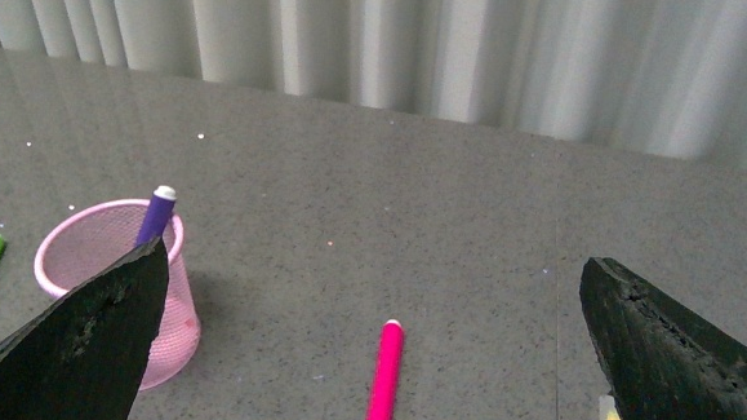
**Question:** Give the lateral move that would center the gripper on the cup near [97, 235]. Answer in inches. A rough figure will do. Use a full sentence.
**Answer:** Lining my fingers up with the cup near [97, 235] takes a sideways move of 7 inches to the left.

